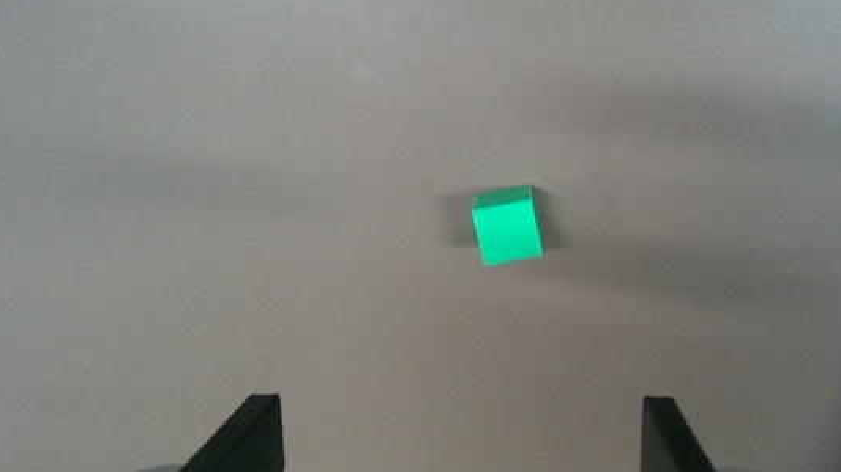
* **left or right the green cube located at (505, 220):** Right.
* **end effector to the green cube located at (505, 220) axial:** 192 millimeters.
